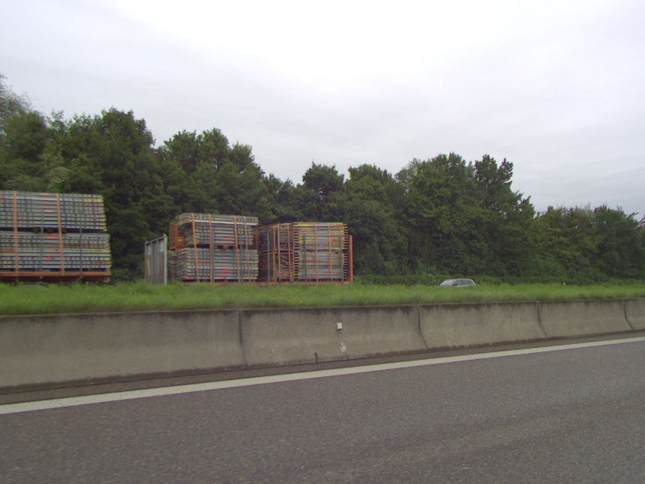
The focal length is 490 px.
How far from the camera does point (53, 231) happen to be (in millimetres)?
14015

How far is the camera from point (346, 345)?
7789 mm

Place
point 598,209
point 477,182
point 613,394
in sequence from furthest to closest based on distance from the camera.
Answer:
point 598,209
point 477,182
point 613,394

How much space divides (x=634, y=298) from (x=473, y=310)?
8.54ft

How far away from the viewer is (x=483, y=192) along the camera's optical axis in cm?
5974

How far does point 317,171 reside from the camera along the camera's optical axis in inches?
1990

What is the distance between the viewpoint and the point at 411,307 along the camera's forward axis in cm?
884

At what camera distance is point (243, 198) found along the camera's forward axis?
40636 mm

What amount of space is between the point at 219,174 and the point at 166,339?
1395 inches

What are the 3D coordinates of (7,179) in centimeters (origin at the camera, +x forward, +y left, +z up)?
(3061, 2059, 392)

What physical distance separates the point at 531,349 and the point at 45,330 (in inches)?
312

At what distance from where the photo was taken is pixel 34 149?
35.4m

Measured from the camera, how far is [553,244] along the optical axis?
225 ft

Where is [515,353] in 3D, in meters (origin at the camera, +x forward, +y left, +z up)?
(8.39, -3.26, -1.81)

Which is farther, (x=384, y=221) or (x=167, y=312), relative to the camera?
(x=384, y=221)

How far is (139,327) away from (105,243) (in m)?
8.47

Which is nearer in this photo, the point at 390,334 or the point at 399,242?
the point at 390,334

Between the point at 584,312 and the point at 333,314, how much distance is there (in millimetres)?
7210

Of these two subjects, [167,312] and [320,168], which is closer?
[167,312]

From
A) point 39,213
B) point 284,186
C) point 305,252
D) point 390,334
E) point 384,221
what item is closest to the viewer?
point 390,334

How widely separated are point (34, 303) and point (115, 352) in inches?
44.0

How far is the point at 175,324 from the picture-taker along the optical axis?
6.39 m

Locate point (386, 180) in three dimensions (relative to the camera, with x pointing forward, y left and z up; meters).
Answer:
(55.85, -7.14, 6.69)
